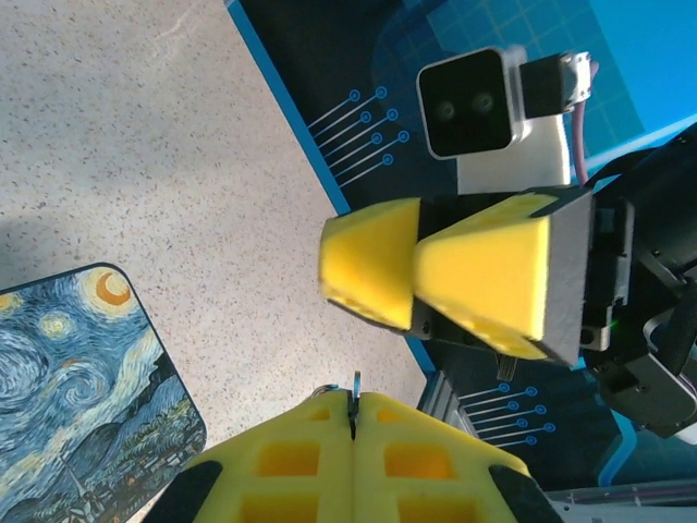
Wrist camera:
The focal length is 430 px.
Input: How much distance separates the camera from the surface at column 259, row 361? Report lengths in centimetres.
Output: 41.8 cm
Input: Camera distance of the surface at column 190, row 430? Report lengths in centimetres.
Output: 25.2 cm
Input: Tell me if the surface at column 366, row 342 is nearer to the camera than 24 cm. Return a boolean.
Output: False
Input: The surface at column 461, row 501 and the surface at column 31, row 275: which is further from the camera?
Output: The surface at column 31, row 275
